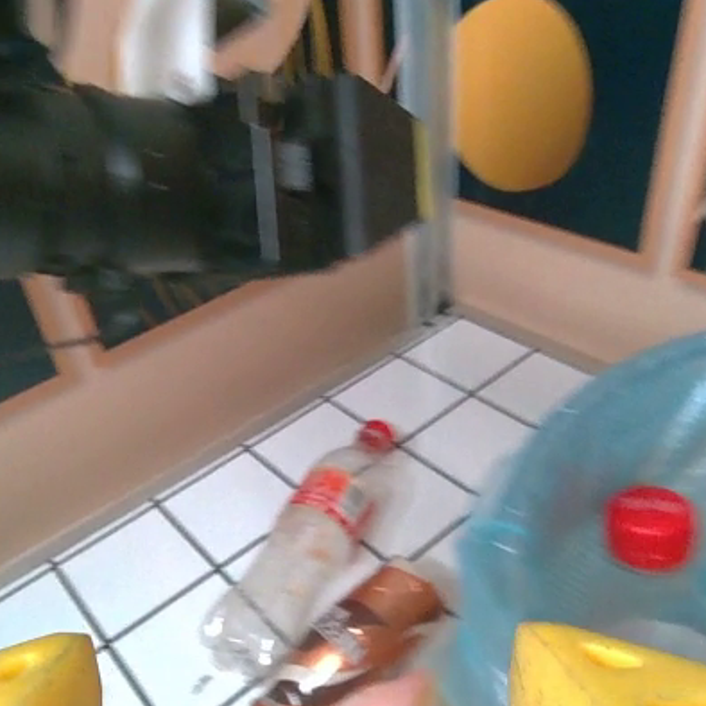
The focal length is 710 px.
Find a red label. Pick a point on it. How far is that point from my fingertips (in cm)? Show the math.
Where the fingertips would meet: pixel (300, 664), depth ≈ 9.3 cm
Red label: pixel (330, 490), depth ≈ 52.7 cm
Forward = object depth − fingertip depth = 52.7 − 9.3 = 43.4 cm
Right of the fingertips ≈ 3.2 cm
Down from the fingertips ≈ 3.0 cm
Straight-line distance = √(forward² + right² + down²) = √(43.4² + 3.2² + 3.0²) = 43.6 cm
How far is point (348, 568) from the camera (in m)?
0.544
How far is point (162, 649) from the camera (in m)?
0.512
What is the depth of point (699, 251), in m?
0.588
